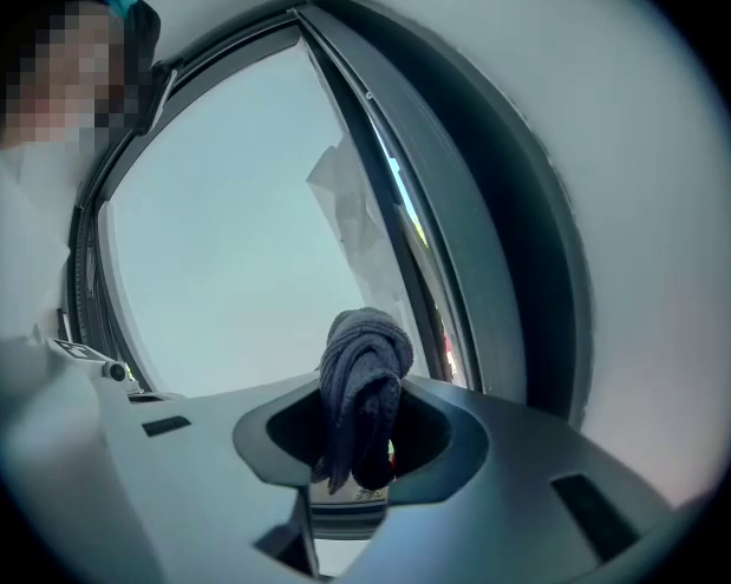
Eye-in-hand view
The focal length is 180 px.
The cloth at (365, 386) closer than the spot at (240, 362)? (yes/no)
Yes
Determine whether the spot at (292, 397) is positioned at a distance of less than 5 cm from the camera. (yes/no)
No
Camera distance of the spot at (391, 224)? (in cm) Leave out the unit.
19.9
